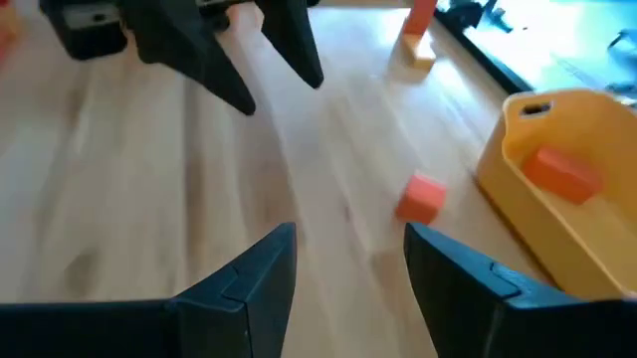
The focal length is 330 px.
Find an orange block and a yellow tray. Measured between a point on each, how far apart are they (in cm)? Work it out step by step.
Orange block: pixel (553, 170), depth ≈ 30.9 cm
Yellow tray: pixel (600, 242), depth ≈ 29.4 cm
Difference across the image ≈ 7.4 cm
Depth difference = 30.9 − 29.4 = 1.5 cm
Distance = √(difference across the image² + depth difference²) = √(7.4² + 1.5²) = 7.6 cm
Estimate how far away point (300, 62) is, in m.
0.211
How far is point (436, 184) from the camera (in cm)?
27.0
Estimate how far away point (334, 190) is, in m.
0.289
